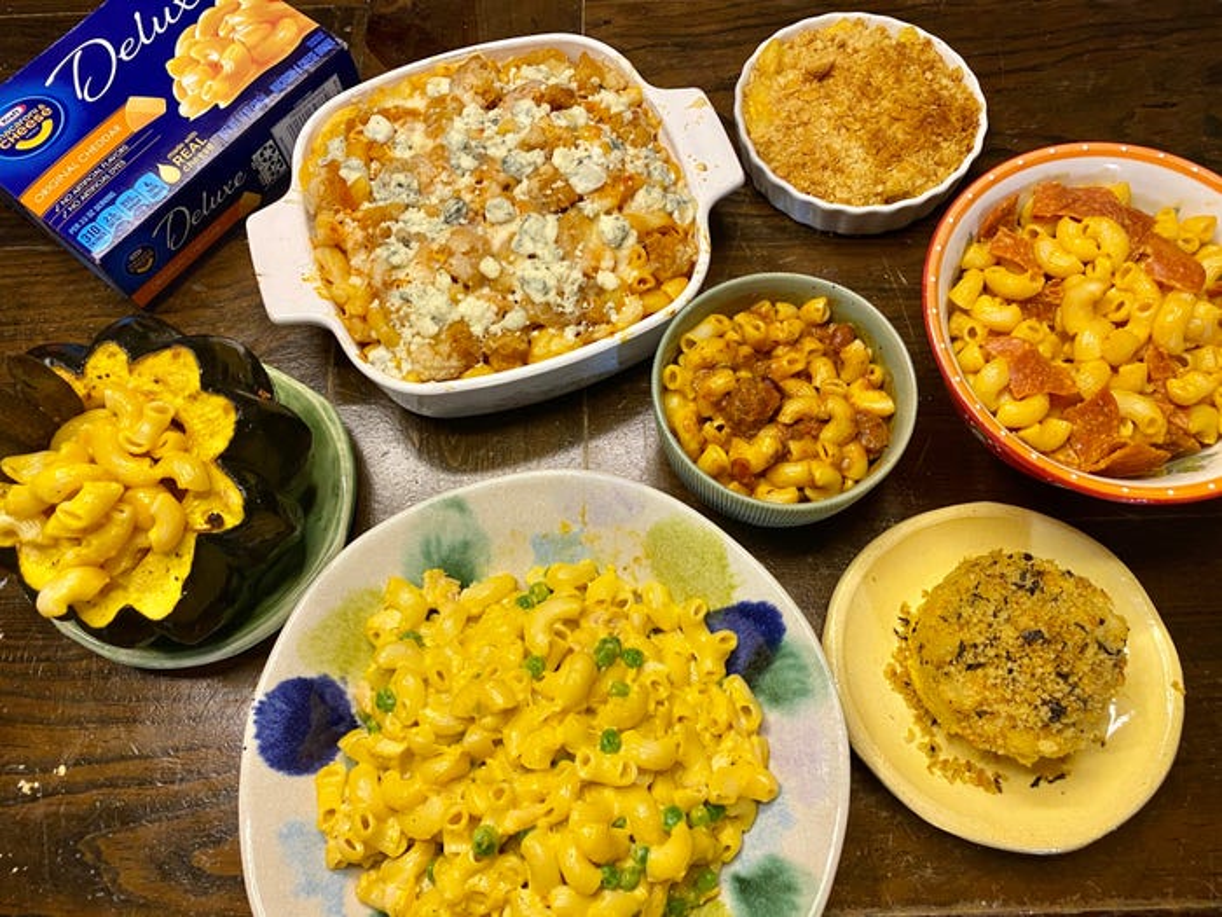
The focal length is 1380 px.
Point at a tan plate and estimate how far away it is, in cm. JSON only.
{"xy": [1022, 797], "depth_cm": 63.5}
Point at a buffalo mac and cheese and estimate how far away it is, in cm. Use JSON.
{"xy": [498, 213], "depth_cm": 68.5}
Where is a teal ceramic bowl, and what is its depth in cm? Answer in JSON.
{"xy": [840, 311], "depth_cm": 67.8}
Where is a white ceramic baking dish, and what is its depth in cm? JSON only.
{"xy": [529, 379], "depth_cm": 66.3}
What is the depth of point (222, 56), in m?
0.713
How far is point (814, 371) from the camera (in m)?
0.664
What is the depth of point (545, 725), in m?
0.596
